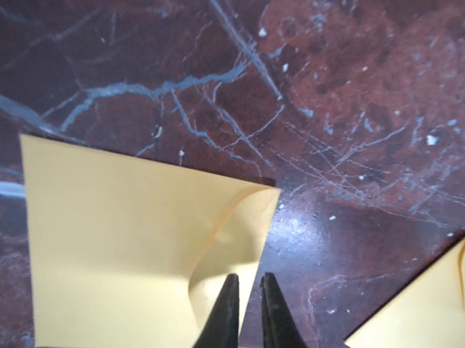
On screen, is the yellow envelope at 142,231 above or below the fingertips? above
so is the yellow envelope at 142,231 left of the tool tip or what yes
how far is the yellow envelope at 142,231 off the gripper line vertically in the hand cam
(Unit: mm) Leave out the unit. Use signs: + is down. -21
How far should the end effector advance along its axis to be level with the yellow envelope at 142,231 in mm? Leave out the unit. 11
